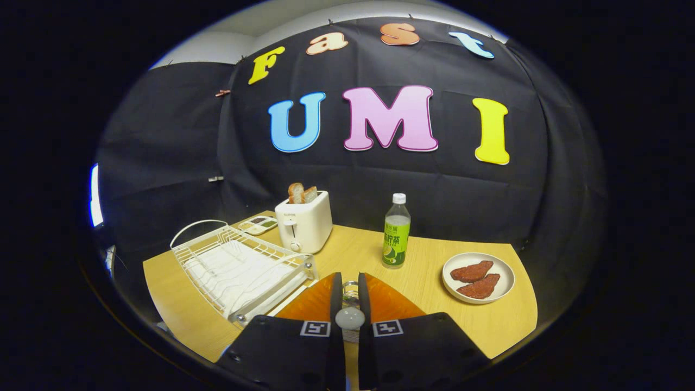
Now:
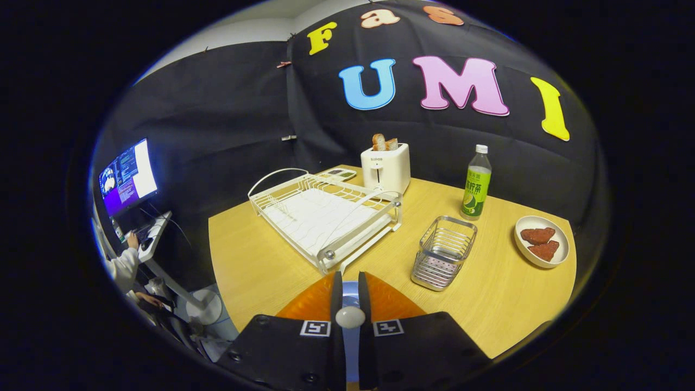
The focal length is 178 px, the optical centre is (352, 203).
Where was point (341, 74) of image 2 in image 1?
[270, 109]
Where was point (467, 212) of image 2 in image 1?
[388, 262]
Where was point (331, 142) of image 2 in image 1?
[257, 185]
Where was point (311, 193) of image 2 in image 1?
[231, 245]
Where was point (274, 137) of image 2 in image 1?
[203, 176]
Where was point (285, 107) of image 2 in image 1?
[217, 143]
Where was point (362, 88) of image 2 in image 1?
[288, 127]
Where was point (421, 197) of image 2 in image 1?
[342, 247]
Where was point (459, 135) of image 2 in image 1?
[382, 177]
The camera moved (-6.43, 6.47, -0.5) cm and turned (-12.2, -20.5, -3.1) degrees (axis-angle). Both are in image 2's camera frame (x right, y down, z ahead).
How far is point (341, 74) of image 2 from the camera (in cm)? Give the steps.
Same point in image 1: (270, 109)
Lens distortion: too large to triangulate
Estimated depth ≈ 65.0 cm
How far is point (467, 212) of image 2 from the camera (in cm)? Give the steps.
Same point in image 1: (388, 262)
Lens distortion: too large to triangulate
Estimated depth ≈ 38.1 cm
